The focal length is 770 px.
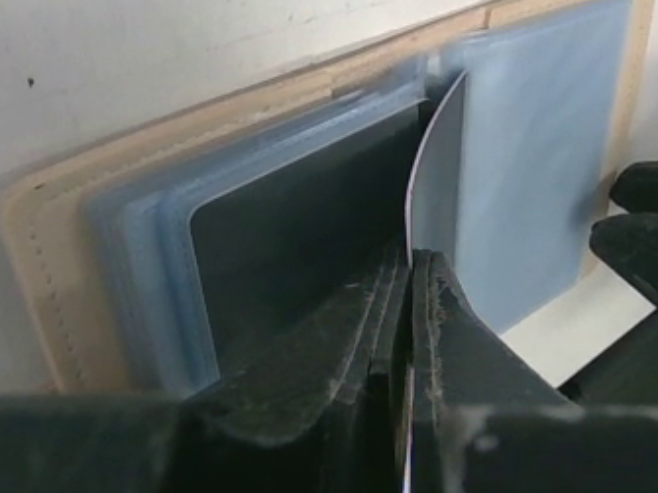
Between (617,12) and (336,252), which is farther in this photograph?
(617,12)

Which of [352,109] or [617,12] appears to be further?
[617,12]

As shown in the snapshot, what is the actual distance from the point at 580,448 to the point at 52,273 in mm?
108

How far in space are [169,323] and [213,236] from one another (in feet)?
0.055

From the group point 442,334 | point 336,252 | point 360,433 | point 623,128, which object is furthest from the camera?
point 623,128

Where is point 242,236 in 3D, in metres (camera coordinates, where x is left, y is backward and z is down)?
(0.014, -0.134, -0.002)

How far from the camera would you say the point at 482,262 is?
195mm

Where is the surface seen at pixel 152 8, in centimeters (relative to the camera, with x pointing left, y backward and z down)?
(2.6, -11.6, -3.6)

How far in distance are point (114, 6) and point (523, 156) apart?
10.6 cm

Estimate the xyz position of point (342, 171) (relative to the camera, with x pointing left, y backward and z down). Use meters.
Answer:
(-0.003, -0.142, -0.014)

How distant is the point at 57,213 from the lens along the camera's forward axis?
0.403 ft

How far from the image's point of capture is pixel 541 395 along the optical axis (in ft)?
0.259

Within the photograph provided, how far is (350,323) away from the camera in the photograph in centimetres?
10.3

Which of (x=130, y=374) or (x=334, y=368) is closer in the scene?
(x=334, y=368)

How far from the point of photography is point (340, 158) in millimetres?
140

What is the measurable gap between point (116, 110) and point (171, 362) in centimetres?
4.4

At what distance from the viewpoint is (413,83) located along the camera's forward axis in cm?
14.4

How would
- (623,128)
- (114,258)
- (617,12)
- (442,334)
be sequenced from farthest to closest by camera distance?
1. (623,128)
2. (617,12)
3. (114,258)
4. (442,334)

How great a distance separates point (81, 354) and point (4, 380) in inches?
0.46

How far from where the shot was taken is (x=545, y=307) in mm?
242

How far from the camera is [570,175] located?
20.2 centimetres

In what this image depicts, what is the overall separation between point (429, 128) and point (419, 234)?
25 mm

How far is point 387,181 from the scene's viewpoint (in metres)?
0.151
